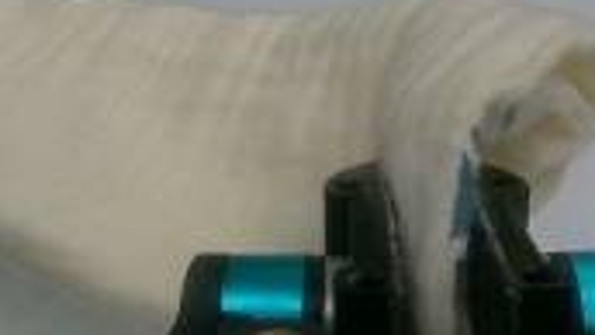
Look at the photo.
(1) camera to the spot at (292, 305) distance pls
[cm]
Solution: That's 8.2 cm.
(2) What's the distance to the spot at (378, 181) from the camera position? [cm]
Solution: The depth is 10.4 cm.
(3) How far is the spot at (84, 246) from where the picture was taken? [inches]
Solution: It's roughly 6.4 in from the lens.
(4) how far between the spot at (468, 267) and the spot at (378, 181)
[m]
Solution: Looks like 0.019 m.
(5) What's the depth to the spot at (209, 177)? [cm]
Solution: Estimated at 16.3 cm.
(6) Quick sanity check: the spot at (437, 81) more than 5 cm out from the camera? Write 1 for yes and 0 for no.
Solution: 1
